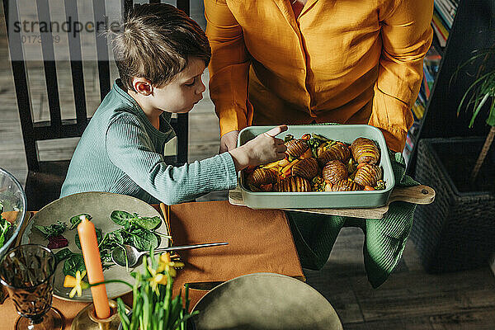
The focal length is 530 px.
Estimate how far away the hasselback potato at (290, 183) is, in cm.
116.0
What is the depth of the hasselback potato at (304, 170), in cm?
120.4
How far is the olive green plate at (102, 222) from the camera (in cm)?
113.6
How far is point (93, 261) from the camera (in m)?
0.84
